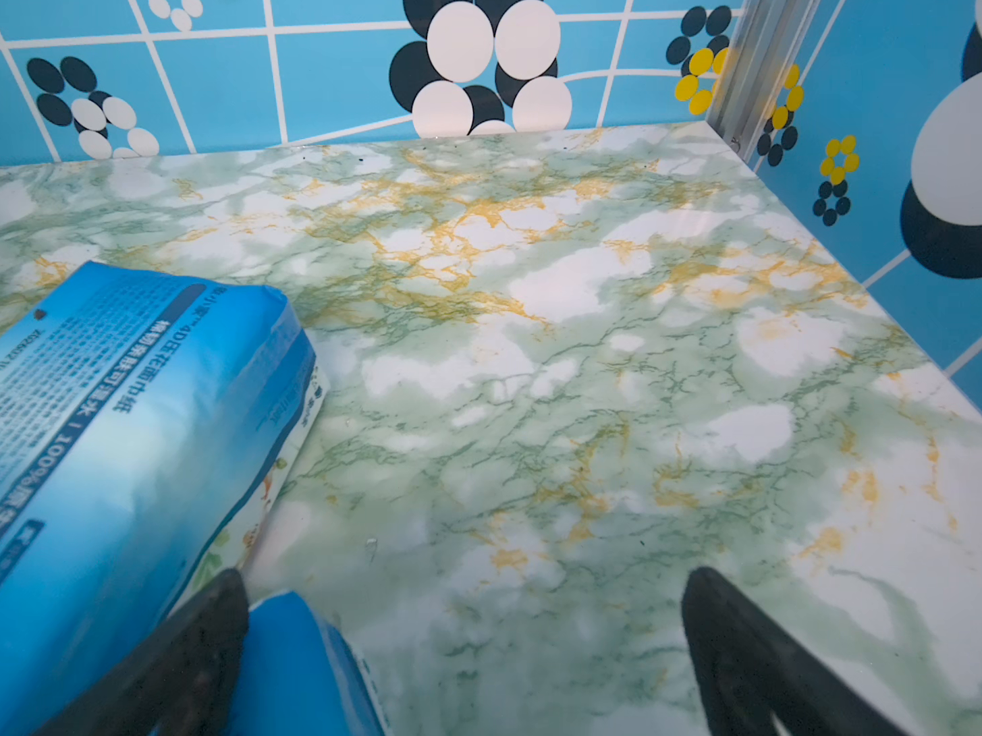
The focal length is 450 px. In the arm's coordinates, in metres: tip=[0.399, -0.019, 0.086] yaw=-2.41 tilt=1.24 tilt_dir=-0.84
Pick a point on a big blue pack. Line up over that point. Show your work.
Big blue pack: at (72, 489)
Spot straight below the gripper: (457, 672)
Offset right in the image ≈ -0.099 m
Offset up in the image ≈ 0.023 m
Image right, in the arm's axes = (cos(yaw), sin(yaw)) = (cos(-2.41), sin(-2.41)) = (-0.744, -0.668)
Image up, in the arm's axes = (-sin(yaw), cos(yaw)) = (0.668, -0.744)
Move = offset right · image right + offset up · image up = -0.099 · (-0.744, -0.668) + 0.023 · (0.668, -0.744) = (0.089, 0.049) m
Target = tip + move = (0.399, -0.019) + (0.089, 0.049) = (0.488, 0.030) m
Distance to move = √(0.089² + 0.049²) = 0.102 m
Lined up to begin with (within 0.02 m)? 0.102 ≥ 0.02, so no
